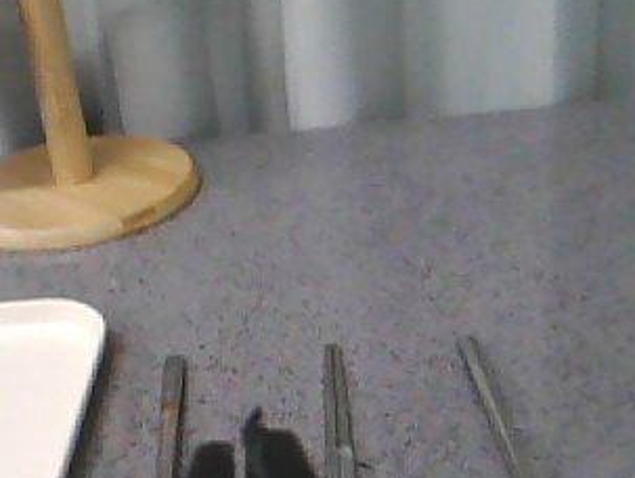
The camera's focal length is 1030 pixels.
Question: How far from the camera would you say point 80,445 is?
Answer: 40.5 centimetres

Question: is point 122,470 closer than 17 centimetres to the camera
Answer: no

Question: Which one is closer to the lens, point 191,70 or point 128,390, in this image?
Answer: point 128,390

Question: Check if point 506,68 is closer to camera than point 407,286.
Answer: no

